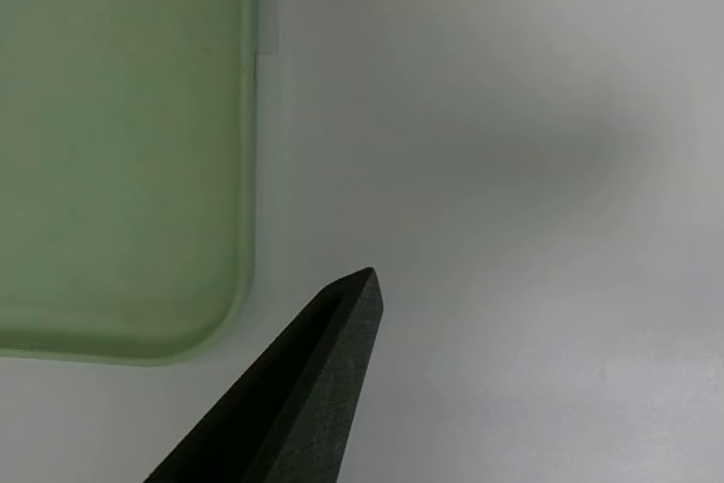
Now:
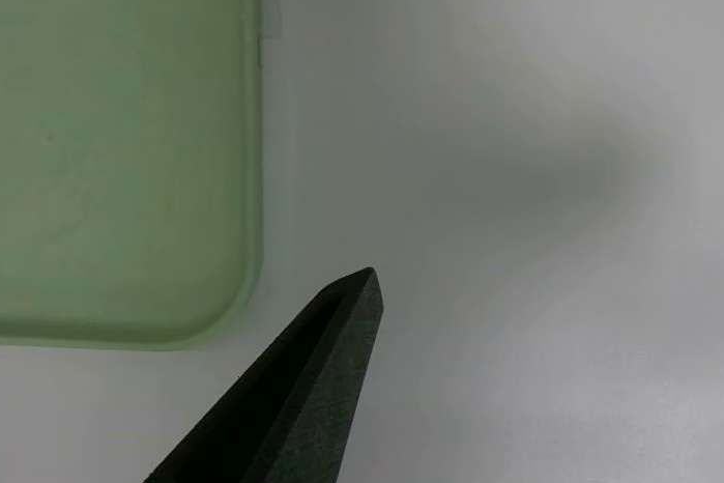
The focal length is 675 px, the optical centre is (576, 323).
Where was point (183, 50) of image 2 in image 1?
[177, 61]
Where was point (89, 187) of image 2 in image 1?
[78, 196]
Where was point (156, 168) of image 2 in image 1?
[147, 180]
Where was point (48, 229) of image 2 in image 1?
[34, 238]
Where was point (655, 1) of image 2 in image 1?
[655, 31]
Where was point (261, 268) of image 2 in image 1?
[252, 284]
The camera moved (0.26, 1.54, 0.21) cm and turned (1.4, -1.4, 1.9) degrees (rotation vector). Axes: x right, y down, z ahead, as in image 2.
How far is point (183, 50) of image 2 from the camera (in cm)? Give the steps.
In image 1: (177, 61)
Lens distortion: small
Corrected for the turn = (177, 61) rotated by (-1.4, 1.4, -1.9) degrees = (194, 96)
Shift in y = 96 - 50 = 46 px
Pixels from centre = 96 - 323 = -227 px
Depth = (focal length · move down - pixels from centre · move ahead) / shift = (675 · 1.54 - (-227) · 0.21) / 46 = (1039.5 - (-47.67)) / 46 = 1087.17 / 46 = 23.6 cm
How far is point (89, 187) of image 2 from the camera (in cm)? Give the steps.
In image 1: (78, 196)
Lens distortion: small
Corrected for the turn = (78, 196) rotated by (-1.4, 1.4, -1.9) degrees = (101, 231)
Shift in y = 231 - 187 = 44 px
Pixels from centre = 231 - 323 = -92 px
Depth = (focal length · move down - pixels from centre · move ahead) / shift = (675 · 1.54 - (-92) · 0.21) / 44 = (1039.5 - (-19.32)) / 44 = 1058.82 / 44 = 24.1 cm
